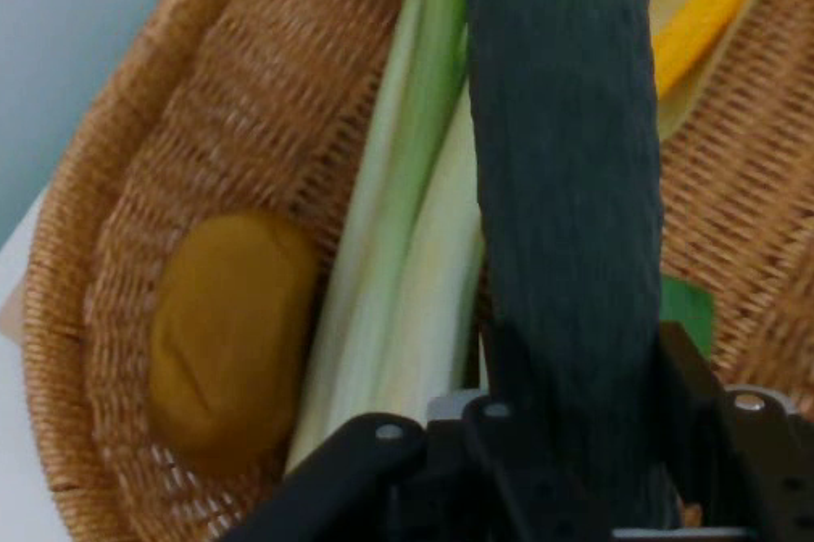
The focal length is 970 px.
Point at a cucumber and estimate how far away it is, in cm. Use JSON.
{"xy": [564, 171], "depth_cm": 17.1}
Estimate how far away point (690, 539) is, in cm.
11.9
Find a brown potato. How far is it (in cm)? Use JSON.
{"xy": [229, 337], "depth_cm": 32.3}
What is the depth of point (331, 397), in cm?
32.7
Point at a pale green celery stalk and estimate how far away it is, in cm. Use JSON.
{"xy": [413, 270], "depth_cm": 32.6}
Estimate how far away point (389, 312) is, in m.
0.327
